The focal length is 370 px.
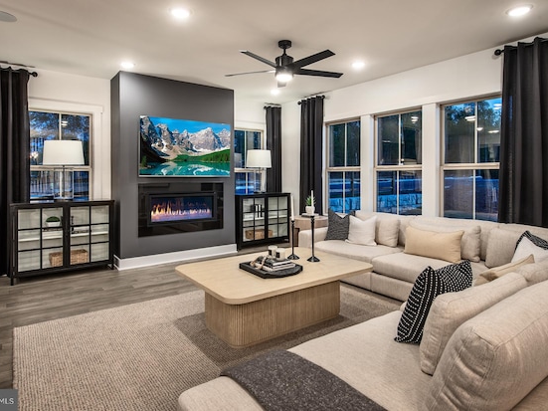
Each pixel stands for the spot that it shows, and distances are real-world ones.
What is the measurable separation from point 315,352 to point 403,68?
14.0 ft

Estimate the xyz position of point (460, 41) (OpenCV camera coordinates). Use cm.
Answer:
(196, -172, 391)

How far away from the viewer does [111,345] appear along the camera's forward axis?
2.77 meters

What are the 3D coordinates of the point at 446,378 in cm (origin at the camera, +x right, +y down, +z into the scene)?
(53, 53, 115)

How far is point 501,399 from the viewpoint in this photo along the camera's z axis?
109cm

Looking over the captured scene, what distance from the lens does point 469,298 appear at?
1.47 meters

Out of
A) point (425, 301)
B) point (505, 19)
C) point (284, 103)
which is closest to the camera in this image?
point (425, 301)

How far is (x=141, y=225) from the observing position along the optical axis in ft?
17.0

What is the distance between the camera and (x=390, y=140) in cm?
543

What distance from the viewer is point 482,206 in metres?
4.47

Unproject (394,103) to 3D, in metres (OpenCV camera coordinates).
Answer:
(1.66, -1.40, 5.15)

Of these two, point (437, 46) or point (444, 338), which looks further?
point (437, 46)

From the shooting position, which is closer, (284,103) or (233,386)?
(233,386)

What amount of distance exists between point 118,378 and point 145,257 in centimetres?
305

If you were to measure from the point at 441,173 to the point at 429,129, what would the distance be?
1.91ft

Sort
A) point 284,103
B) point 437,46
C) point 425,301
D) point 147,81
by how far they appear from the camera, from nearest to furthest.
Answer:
point 425,301 < point 437,46 < point 147,81 < point 284,103

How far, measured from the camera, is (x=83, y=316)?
3333mm

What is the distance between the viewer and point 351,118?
229 inches

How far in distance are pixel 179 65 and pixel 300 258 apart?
9.55ft

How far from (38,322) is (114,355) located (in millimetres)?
1081

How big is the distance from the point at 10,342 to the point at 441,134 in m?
5.00

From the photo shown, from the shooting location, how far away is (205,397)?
1.39 metres
